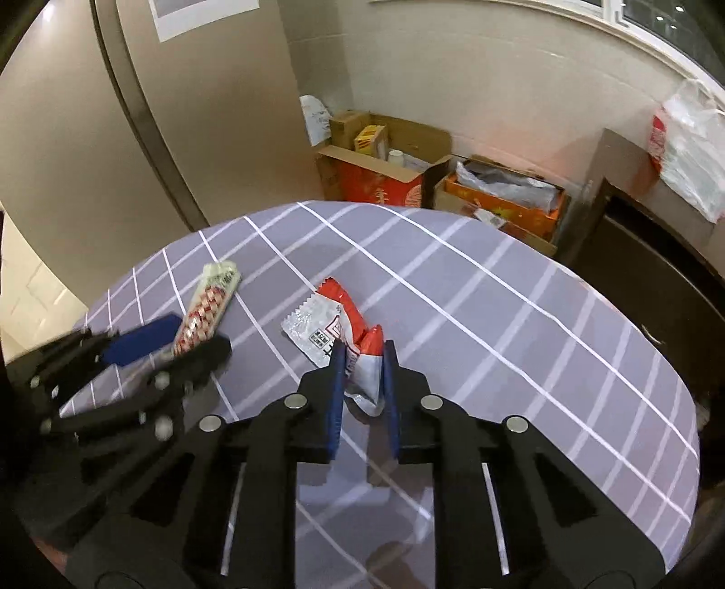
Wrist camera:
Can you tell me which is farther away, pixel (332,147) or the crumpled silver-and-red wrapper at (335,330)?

I'd go with pixel (332,147).

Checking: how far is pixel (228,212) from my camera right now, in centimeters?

77.9 centimeters or so.

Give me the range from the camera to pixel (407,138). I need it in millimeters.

It's 1039 millimeters away.

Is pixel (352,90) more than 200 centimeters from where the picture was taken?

no

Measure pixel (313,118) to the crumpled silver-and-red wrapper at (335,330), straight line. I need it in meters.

About 1.165 meters.

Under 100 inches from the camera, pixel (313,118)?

yes

